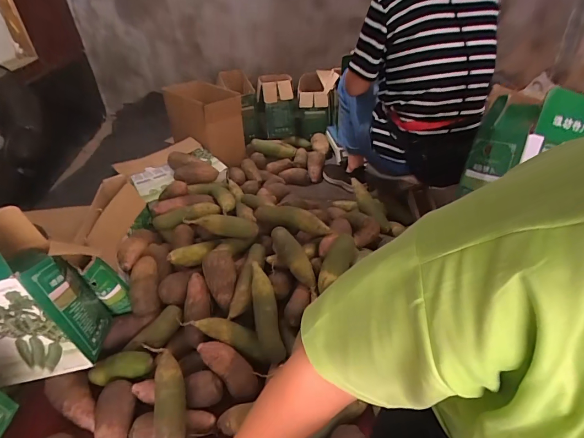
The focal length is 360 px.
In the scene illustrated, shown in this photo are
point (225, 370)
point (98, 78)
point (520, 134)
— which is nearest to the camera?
point (520, 134)

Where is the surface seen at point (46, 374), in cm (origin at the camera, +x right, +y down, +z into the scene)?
(-54.8, 34.7, 79.6)

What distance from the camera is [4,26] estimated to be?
1.50m

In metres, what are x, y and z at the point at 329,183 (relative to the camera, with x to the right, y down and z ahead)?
(0.158, -0.151, 1.520)

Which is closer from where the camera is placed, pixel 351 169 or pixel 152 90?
pixel 351 169

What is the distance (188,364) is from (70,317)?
276 mm

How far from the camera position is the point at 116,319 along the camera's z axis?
0.92 metres

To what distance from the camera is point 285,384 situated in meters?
0.36

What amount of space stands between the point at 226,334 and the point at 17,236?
1.571ft

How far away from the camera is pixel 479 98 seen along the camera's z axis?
1.05 meters

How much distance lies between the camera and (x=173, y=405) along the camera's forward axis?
69.6cm

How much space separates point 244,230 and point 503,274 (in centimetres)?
85.7

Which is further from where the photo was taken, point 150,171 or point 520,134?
point 150,171

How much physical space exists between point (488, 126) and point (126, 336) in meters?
0.99

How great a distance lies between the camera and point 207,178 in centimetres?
134.9

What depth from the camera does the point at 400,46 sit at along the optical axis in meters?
0.99

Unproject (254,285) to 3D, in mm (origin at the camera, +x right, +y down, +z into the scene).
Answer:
(-91, 163, 879)

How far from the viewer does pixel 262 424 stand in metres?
0.36

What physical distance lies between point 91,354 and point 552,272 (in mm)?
875

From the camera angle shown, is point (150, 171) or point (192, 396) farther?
point (150, 171)

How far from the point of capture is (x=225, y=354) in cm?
80.2

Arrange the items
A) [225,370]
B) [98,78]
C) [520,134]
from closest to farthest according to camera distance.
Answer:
[520,134]
[225,370]
[98,78]

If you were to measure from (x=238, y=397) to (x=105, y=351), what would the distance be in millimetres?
390
